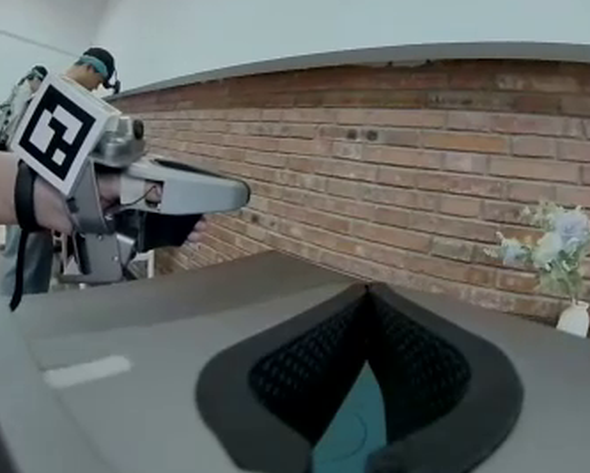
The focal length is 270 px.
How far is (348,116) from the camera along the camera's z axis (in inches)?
29.92

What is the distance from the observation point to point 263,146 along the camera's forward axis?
1012 mm

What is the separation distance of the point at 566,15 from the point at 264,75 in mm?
1042

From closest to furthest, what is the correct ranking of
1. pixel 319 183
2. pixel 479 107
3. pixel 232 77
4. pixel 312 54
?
pixel 479 107
pixel 312 54
pixel 319 183
pixel 232 77

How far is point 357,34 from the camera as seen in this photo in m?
0.559

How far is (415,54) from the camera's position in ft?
1.707

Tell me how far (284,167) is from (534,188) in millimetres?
792

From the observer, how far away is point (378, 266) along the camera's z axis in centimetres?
77.5

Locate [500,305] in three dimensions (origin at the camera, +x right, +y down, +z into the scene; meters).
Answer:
(0.498, 0.211, 0.570)

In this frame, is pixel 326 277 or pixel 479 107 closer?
pixel 479 107

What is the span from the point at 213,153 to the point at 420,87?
96.8 centimetres

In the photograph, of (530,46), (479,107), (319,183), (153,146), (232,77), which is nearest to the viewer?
(530,46)

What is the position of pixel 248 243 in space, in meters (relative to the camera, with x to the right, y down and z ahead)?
(-0.184, 0.031, 1.124)

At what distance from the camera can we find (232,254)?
1201 millimetres

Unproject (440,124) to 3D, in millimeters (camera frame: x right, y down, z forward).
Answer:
(378, -282, 586)

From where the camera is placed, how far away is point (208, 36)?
1.002 meters

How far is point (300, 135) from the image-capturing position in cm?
89.0

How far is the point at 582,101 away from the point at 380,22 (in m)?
0.572

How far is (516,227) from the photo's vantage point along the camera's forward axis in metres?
0.514

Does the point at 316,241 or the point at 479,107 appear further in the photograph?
the point at 316,241

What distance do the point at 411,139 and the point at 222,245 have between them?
0.926 metres

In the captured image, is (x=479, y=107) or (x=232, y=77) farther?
(x=232, y=77)

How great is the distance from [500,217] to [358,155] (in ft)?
1.440
